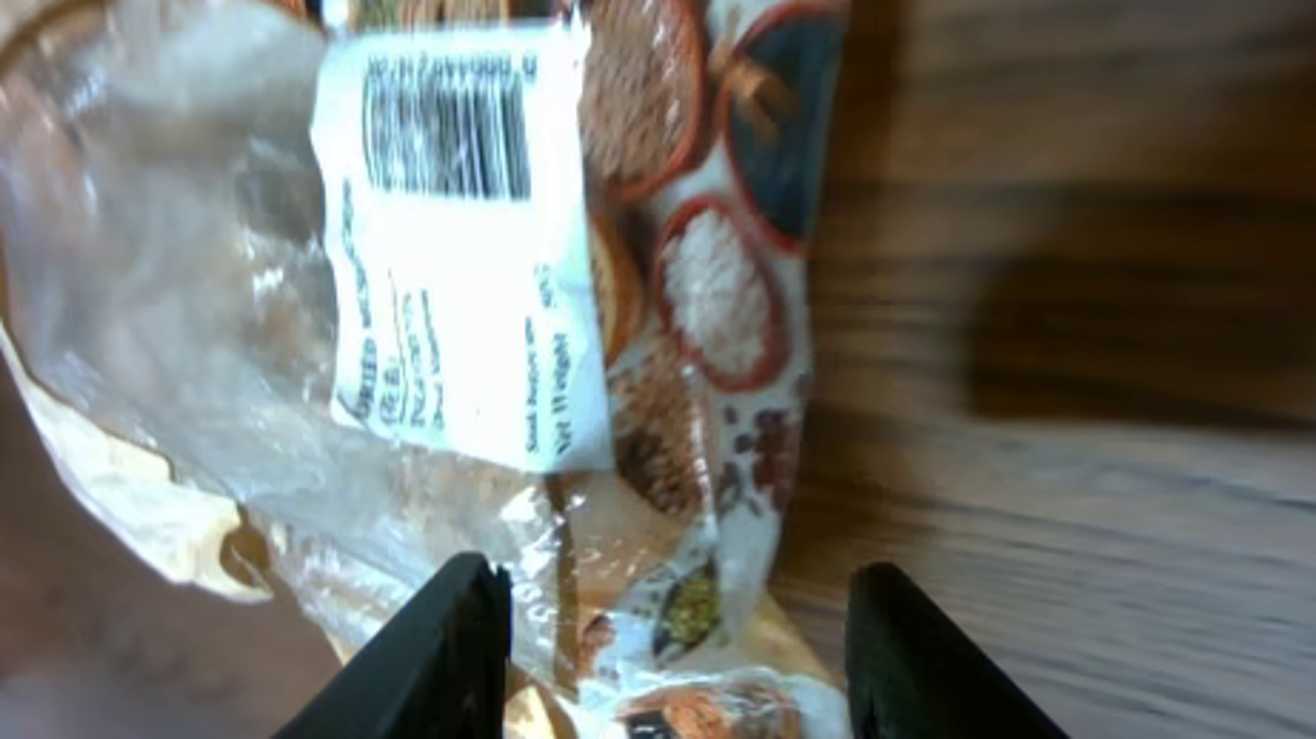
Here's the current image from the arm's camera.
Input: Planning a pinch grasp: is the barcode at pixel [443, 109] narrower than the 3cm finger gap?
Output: Yes.
